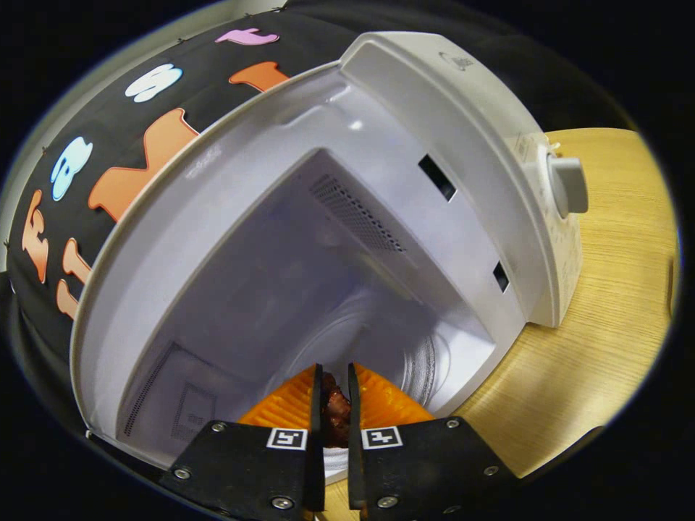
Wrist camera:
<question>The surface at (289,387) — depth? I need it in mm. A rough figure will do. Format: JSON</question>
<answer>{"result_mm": 102}</answer>
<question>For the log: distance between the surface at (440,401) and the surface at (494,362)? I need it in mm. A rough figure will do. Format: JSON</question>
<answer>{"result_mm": 60}</answer>
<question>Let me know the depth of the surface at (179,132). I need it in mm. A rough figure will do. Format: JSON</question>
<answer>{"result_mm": 378}</answer>
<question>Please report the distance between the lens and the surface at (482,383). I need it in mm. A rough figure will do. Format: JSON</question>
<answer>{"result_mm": 162}</answer>
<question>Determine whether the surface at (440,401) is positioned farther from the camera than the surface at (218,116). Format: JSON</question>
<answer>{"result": false}</answer>
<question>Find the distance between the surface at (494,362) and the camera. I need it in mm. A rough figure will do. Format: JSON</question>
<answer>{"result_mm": 158}</answer>
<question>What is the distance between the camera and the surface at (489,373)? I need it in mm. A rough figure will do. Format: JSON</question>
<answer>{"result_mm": 162}</answer>
